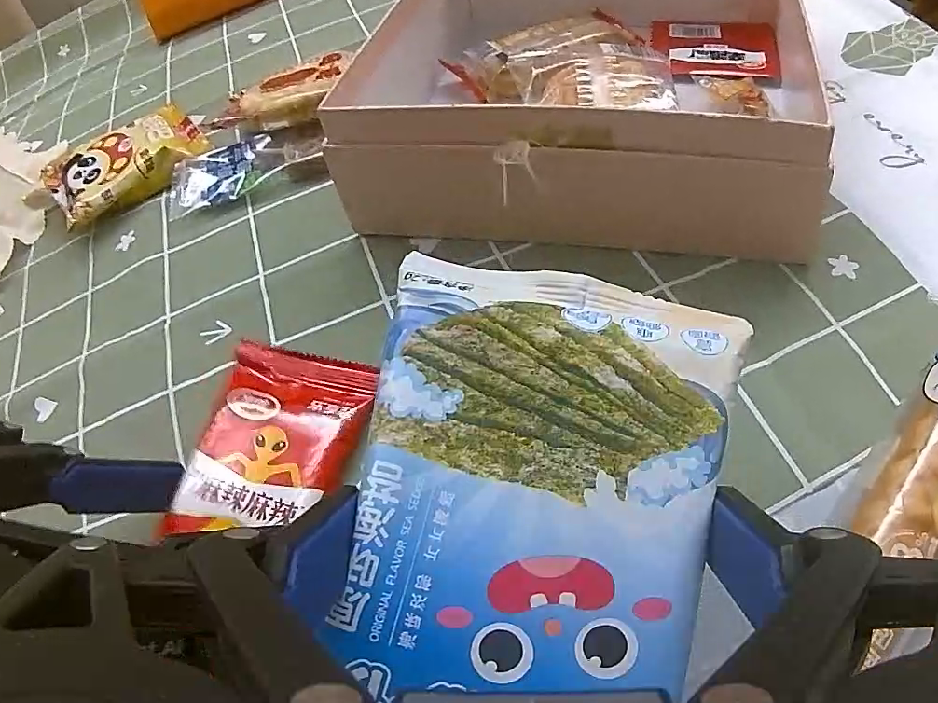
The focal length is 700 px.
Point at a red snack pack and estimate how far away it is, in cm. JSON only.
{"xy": [287, 420], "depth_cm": 23.2}
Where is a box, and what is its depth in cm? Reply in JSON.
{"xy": [417, 164], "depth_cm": 26.8}
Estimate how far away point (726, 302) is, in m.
0.26
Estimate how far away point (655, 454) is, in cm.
13.3
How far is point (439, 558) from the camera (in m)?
0.13
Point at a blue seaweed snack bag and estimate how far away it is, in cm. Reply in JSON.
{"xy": [541, 467], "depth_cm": 13.4}
